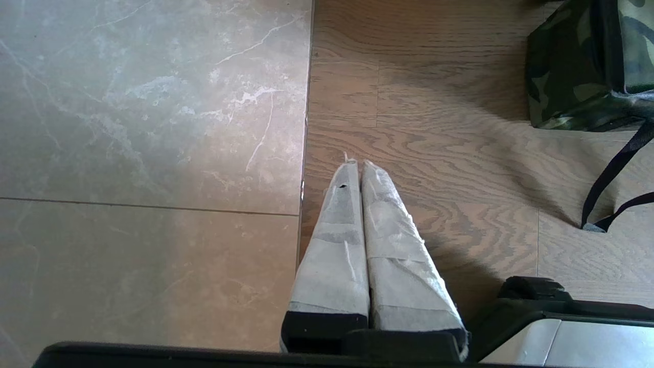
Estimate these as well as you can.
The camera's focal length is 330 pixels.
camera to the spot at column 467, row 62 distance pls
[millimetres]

Close to 618mm.

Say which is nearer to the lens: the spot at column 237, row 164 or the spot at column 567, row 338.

the spot at column 567, row 338

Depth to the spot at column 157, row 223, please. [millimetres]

Close to 590mm.

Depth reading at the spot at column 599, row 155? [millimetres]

610mm or so.

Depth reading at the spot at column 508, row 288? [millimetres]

It's roughly 561mm from the lens.

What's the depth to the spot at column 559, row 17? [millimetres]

Estimated at 532mm.

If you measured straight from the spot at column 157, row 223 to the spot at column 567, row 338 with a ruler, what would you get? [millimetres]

It's about 621mm.

